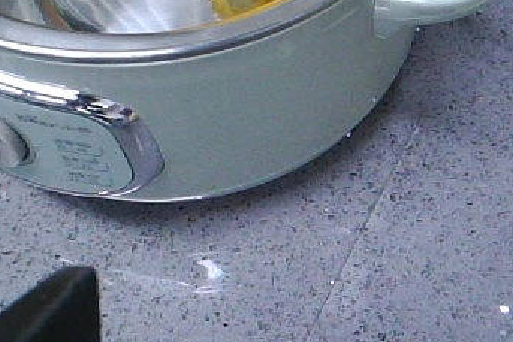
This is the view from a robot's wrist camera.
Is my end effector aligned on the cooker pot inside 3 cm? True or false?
false
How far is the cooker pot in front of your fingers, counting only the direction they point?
12.9 cm
